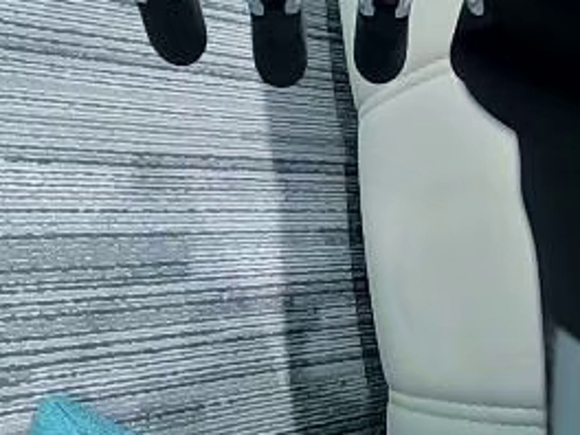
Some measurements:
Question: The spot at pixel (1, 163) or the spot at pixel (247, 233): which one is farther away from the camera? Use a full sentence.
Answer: Depth comparison of the spot at pixel (1, 163) and the spot at pixel (247, 233): the farther is the spot at pixel (247, 233).

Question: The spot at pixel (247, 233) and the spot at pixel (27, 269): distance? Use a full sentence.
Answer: The Euclidean distance from the spot at pixel (247, 233) to the spot at pixel (27, 269) measures 14.8cm.

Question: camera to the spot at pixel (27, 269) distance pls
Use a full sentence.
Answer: The distance from the camera to the spot at pixel (27, 269) is 39.0cm.

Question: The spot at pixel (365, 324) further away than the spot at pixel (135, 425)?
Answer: yep

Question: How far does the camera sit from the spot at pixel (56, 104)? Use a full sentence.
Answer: In this image, the depth of the spot at pixel (56, 104) is roughly 42.1cm.

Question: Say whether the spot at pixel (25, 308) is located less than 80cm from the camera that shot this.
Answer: yep

